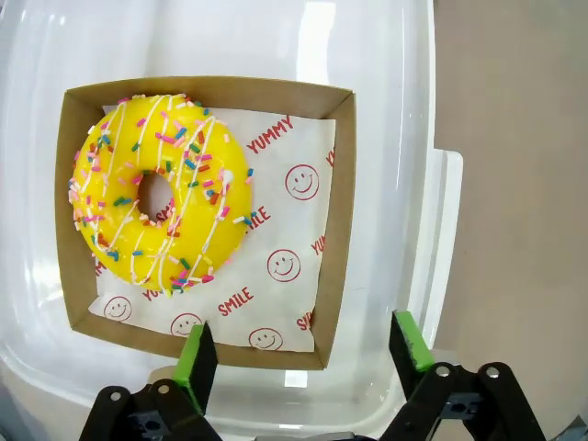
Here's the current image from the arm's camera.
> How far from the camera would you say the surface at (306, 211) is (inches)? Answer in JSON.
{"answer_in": 6.6}
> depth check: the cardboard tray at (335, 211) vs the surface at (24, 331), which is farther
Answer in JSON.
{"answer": "surface at (24, 331)"}
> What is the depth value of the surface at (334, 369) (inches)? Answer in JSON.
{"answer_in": 7.1}
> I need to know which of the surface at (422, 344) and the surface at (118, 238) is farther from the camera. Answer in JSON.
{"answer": "surface at (118, 238)"}
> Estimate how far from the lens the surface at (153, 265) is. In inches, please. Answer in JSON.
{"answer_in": 5.5}
